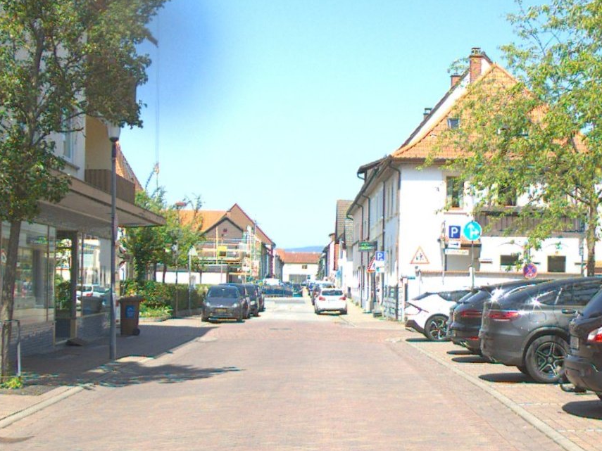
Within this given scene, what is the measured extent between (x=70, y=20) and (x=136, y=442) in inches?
252

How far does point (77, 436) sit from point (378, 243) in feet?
170

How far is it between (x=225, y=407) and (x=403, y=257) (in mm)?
35140

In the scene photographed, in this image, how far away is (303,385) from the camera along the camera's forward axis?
16.9 metres

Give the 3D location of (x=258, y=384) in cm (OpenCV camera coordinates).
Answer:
(-63, 228, 1701)

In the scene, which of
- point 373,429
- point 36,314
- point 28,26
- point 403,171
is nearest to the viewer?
point 373,429

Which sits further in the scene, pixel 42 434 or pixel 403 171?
pixel 403 171

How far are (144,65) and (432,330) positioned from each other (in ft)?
59.7

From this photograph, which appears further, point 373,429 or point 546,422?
point 546,422

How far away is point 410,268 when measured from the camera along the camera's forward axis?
160 ft

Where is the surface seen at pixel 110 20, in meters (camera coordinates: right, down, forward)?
(-2.57, -2.65, 15.73)

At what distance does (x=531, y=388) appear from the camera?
54.6 ft

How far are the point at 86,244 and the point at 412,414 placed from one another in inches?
685

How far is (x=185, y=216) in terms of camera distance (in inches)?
2112

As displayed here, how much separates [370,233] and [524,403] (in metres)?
56.3

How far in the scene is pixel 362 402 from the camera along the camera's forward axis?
14.7 meters

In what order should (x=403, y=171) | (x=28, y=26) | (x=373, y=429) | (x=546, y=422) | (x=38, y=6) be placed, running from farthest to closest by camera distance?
(x=403, y=171)
(x=28, y=26)
(x=38, y=6)
(x=546, y=422)
(x=373, y=429)

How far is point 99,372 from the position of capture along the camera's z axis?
1952 cm

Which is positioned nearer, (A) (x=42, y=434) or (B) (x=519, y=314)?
(A) (x=42, y=434)

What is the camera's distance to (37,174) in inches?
640

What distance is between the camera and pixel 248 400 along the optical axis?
1492 cm

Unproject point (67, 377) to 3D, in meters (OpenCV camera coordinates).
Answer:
(-3.75, 2.34, 18.47)

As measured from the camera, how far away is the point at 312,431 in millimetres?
11790
